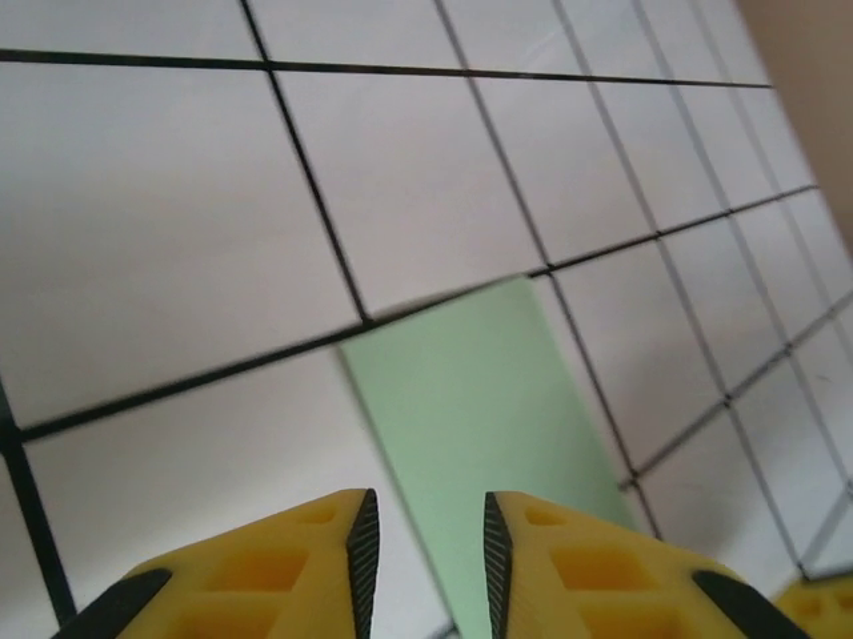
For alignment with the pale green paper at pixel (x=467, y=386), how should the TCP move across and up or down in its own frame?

right by 1.4 centimeters and down by 3.6 centimeters

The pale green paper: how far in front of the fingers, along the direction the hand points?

9.6 centimeters

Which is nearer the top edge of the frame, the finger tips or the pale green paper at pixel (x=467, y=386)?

the pale green paper at pixel (x=467, y=386)

